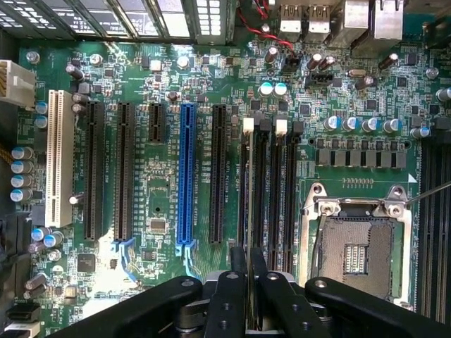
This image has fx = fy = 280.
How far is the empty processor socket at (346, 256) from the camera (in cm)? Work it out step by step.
Physical size ≈ 4.8 cm
Opposite edges: (320, 255), (389, 258)
Size in pixels = √((389 − 320)² + (258 − 255)²) = 69 px
Distance from the camera = focal length × physical size ÷ size in pixels = 280 × 4.8 ÷ 69 = 19.5 cm
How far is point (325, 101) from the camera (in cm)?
18.8
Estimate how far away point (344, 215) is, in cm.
18.7
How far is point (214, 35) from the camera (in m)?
0.17
